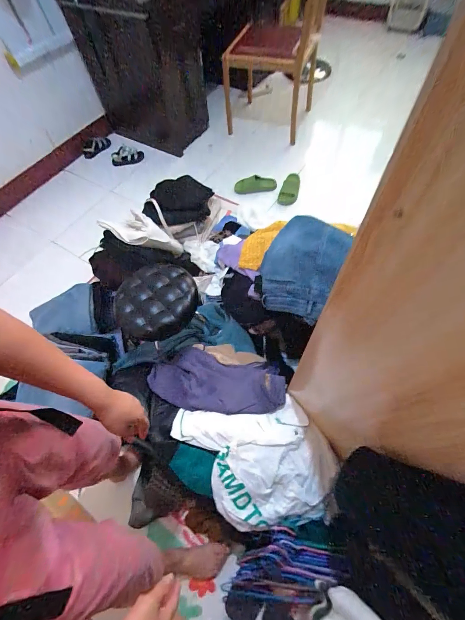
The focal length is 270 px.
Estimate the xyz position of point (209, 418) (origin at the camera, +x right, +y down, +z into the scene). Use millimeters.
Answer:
(-69, 321, 808)

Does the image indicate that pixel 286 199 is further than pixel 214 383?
Yes

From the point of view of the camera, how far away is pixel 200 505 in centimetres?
93.5

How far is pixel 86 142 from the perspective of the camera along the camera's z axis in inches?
73.86

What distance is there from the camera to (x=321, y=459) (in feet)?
2.48

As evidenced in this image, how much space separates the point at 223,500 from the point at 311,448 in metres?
0.28

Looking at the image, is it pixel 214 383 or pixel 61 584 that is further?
pixel 214 383

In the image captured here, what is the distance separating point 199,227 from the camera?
144.2cm

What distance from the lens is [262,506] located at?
733 millimetres

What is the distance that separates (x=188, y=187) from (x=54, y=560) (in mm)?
1468

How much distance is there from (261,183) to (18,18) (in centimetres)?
136.3

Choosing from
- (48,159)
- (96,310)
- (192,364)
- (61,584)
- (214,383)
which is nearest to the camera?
(61,584)

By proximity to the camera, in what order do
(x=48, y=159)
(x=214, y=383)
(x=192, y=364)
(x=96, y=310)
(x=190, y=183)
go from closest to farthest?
(x=214, y=383), (x=192, y=364), (x=96, y=310), (x=190, y=183), (x=48, y=159)

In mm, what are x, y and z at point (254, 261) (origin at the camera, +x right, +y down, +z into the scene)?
(87, -187, 1065)

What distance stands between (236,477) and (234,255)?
830 mm

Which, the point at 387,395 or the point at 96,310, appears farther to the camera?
the point at 96,310

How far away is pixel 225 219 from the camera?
156.6 cm

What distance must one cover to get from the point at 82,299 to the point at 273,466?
102.1 cm

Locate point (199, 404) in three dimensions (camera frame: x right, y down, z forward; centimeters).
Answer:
(-10.3, 29.8, 86.8)

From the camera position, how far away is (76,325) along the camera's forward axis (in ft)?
3.93

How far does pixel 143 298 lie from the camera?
1010mm

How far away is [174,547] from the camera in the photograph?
87.4cm

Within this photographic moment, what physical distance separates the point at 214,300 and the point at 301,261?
465mm
